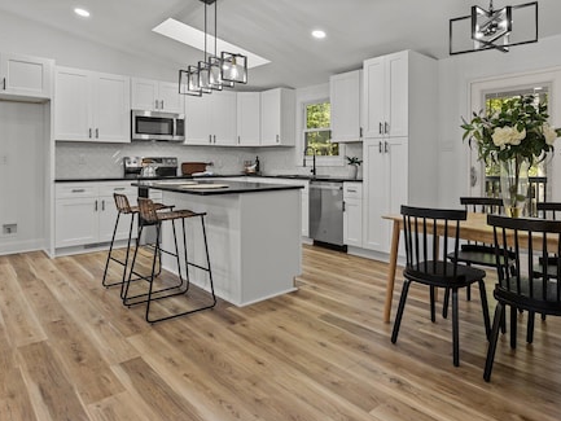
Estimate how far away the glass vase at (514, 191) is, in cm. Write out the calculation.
Edge pixels: (515, 159), (515, 217)
Real size ≈ 35.0 cm
Size in the image = 217 - 159 = 58 px
Focal length ≈ 400 px
Distance from the camera = focal length × real size / size in the image = 400 × 35.0 / 58 = 241.4 cm
